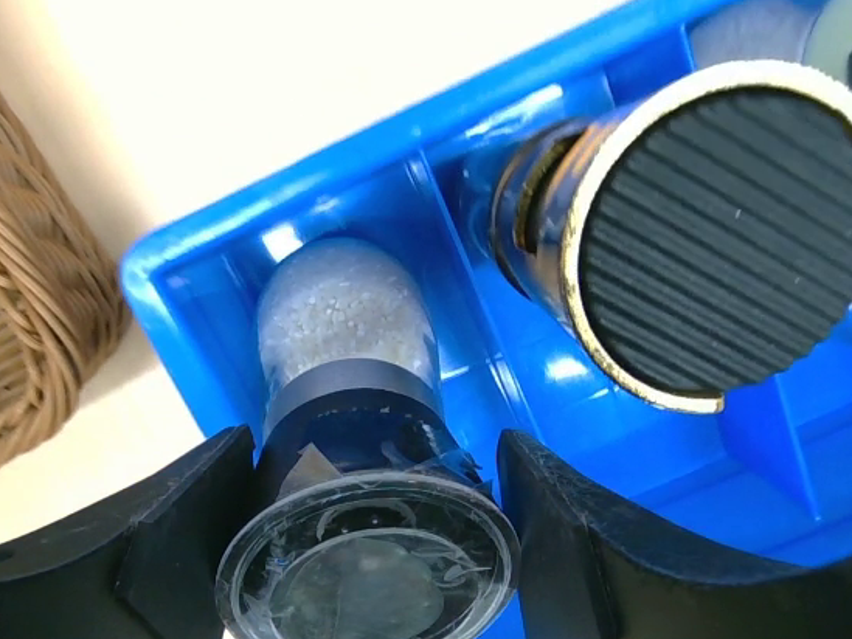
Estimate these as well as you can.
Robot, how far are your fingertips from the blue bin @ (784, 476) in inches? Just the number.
6.9
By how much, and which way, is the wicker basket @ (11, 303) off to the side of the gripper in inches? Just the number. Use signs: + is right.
-4.4
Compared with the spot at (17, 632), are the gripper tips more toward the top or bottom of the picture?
top
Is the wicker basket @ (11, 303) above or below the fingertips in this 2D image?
above
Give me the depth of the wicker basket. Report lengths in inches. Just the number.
7.2
